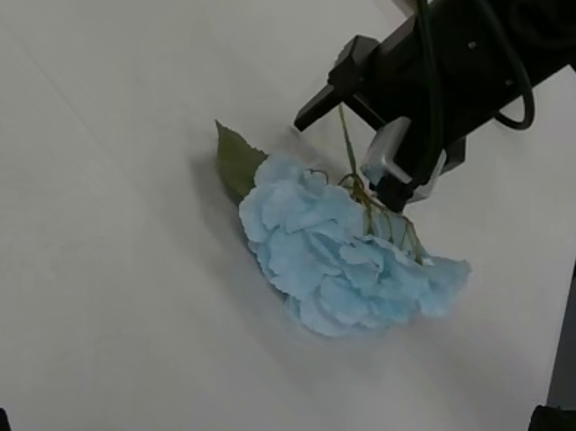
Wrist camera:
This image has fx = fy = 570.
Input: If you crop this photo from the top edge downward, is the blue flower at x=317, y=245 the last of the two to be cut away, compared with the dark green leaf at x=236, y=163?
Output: yes
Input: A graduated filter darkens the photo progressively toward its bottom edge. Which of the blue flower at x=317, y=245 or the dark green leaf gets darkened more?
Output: the blue flower
